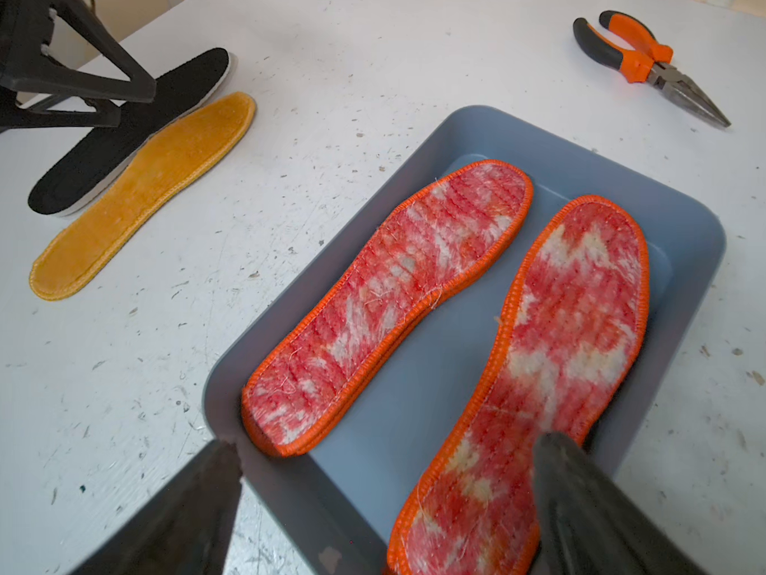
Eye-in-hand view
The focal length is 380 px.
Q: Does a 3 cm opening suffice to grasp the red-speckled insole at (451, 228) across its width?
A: nope
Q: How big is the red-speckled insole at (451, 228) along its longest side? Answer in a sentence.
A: Along its longest axis, the red-speckled insole at (451, 228) measures 24.0 cm.
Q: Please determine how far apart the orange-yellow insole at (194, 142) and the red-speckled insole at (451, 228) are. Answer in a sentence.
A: The actual distance between the orange-yellow insole at (194, 142) and the red-speckled insole at (451, 228) is close to 26.1 cm.
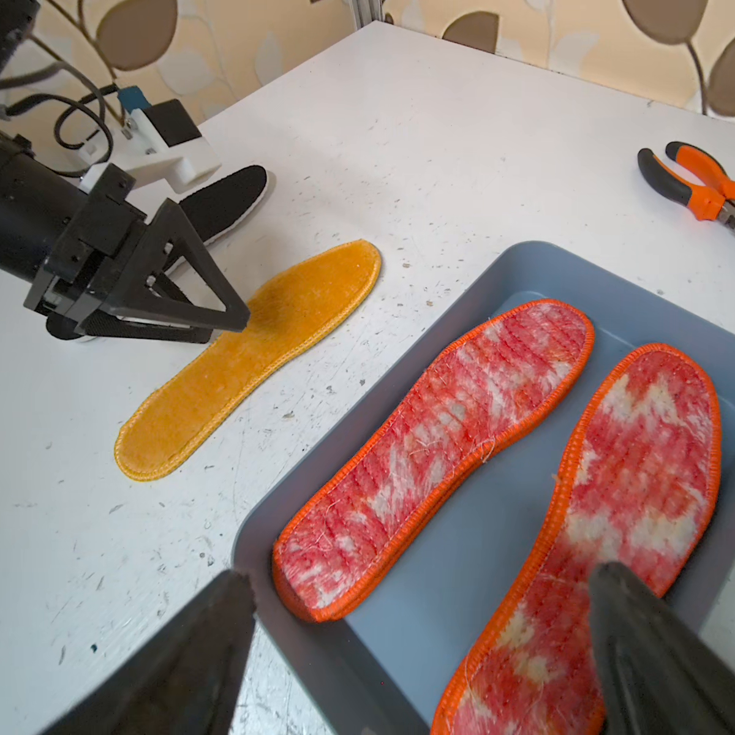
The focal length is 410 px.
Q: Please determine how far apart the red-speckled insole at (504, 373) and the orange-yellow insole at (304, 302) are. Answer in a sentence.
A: The actual distance between the red-speckled insole at (504, 373) and the orange-yellow insole at (304, 302) is close to 17.3 cm.
